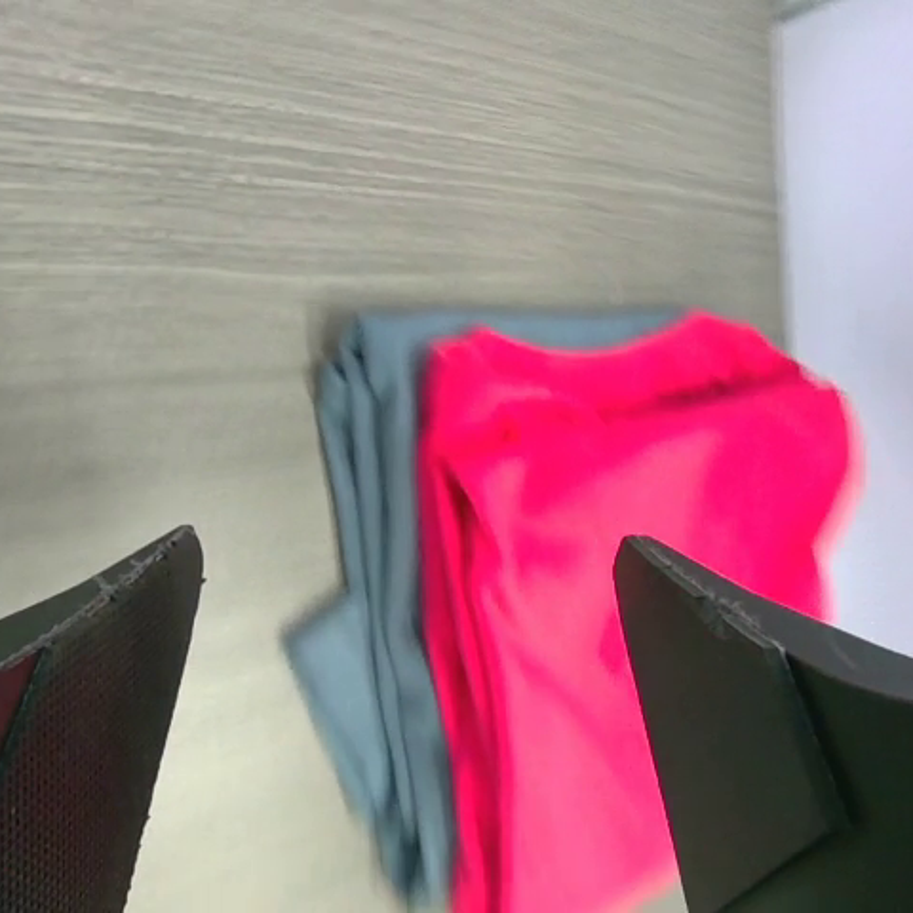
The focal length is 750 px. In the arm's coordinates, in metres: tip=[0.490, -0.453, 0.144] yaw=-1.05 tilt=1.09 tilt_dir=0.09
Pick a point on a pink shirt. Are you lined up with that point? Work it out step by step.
Pink shirt: at (563, 600)
Where the gripper would land if it went straight down: (191, 533)
Error right in the picture ≈ 0.112 m
Error up in the picture ≈ -0.025 m
Picture right, in the arm's axes = (cos(yaw), sin(yaw)) = (cos(-1.05), sin(-1.05)) = (0.498, -0.867)
Picture up, in the arm's axes = (-sin(yaw), cos(yaw)) = (0.867, 0.498)
Move = error right × picture right + error up × picture up = 0.112 × (0.498, -0.867) + (-0.025) × (0.867, 0.498) = (0.034, -0.110) m
New position = tip + move = (0.490, -0.453) + (0.034, -0.110) = (0.524, -0.563) m
Distance to move = √(0.034² + (-0.110)²) = 0.115 m
Lined up (within 0.02 m)? 0.115 ≥ 0.02, so no
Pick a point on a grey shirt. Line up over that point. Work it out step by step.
Grey shirt: at (369, 573)
Where the gripper would land if it went straight down: (191, 533)
Error right in the picture ≈ 0.065 m
Error up in the picture ≈ -0.017 m
Picture right, in the arm's axes = (cos(yaw), sin(yaw)) = (cos(-1.05), sin(-1.05)) = (0.498, -0.867)
Picture up, in the arm's axes = (-sin(yaw), cos(yaw)) = (0.867, 0.498)
Move = error right × picture right + error up × picture up = 0.065 × (0.498, -0.867) + (-0.017) × (0.867, 0.498) = (0.018, -0.065) m
New position = tip + move = (0.490, -0.453) + (0.018, -0.065) = (0.508, -0.518) m
Distance to move = √(0.018² + (-0.065)²) = 0.067 m
Lined up already (within 0.02 m)? 0.067 ≥ 0.02, so no
